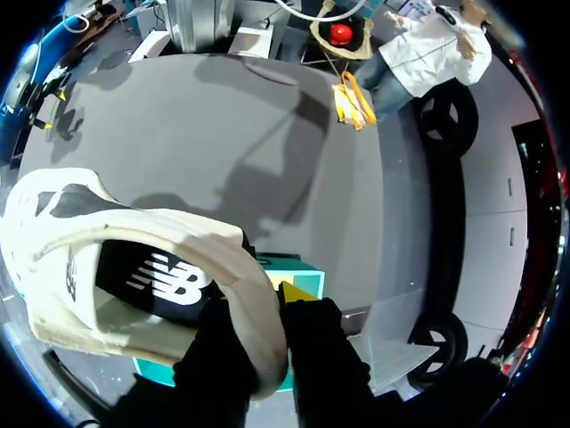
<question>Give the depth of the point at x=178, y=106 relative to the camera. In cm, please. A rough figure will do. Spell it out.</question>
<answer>Forty centimetres</answer>
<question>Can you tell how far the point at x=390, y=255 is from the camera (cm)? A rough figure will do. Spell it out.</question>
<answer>One hundred forty-five centimetres</answer>
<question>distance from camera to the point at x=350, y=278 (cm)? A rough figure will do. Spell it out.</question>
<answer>Forty-eight centimetres</answer>
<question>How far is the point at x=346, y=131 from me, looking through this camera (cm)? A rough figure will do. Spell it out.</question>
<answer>Fifty-two centimetres</answer>
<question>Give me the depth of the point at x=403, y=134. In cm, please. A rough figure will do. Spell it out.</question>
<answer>One hundred sixty-five centimetres</answer>
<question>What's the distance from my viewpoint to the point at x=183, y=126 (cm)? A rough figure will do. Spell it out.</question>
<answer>Forty centimetres</answer>
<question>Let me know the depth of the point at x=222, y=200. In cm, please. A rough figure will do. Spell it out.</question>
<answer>Forty-two centimetres</answer>
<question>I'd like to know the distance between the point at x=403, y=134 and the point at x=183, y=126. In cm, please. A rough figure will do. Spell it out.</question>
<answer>Two hundred eighteen centimetres</answer>
